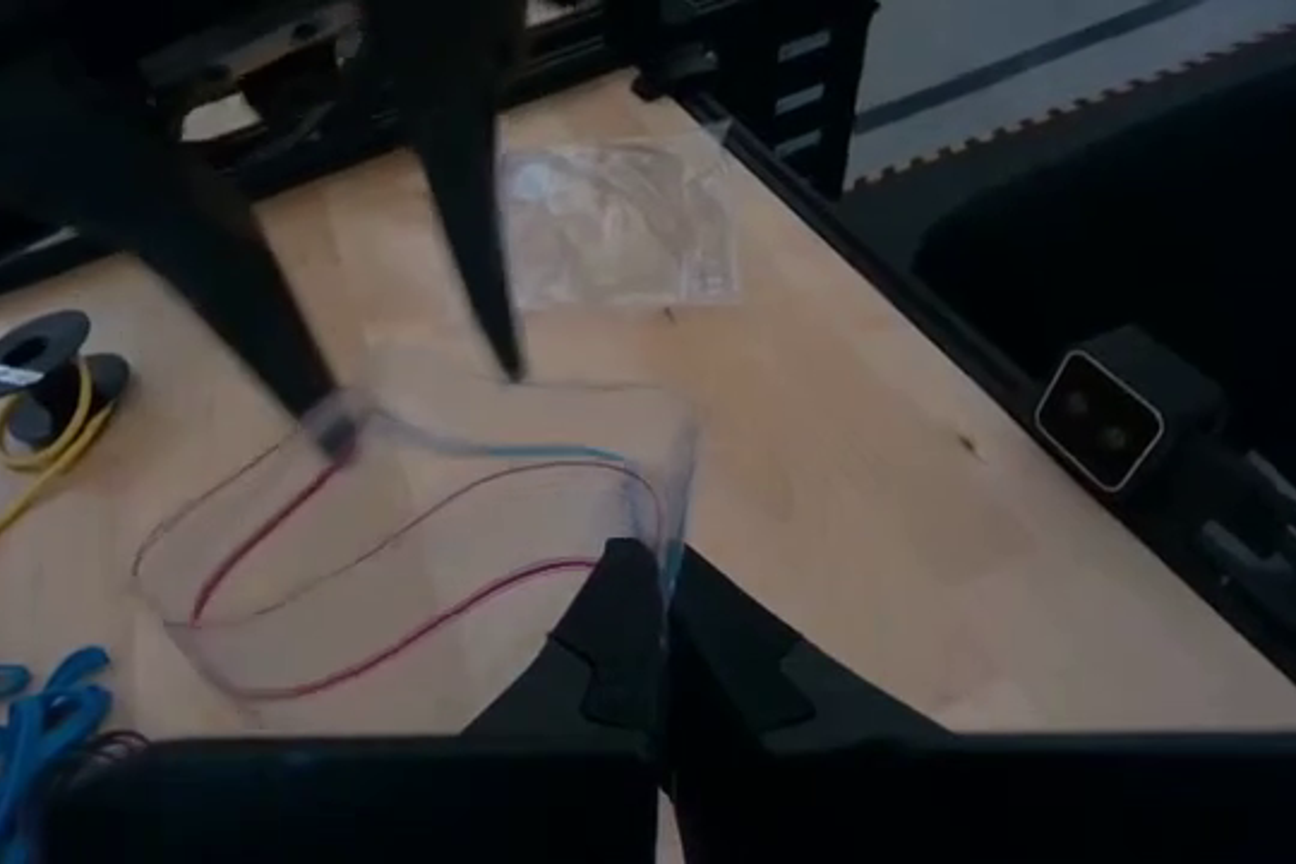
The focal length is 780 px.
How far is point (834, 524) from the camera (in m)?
0.309
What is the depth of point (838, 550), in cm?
30.1
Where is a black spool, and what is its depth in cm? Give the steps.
Pixel: (27, 363)
Endpoints: (14, 331), (73, 416)
Span in pixels = √((73 - 14)² + (416 - 331)²) = 103 px
Actual span ≈ 5.7 cm
Distance = focal length × actual span / span in pixels = 780 × 5.7 / 103 = 43.2 cm
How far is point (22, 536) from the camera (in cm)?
37.6
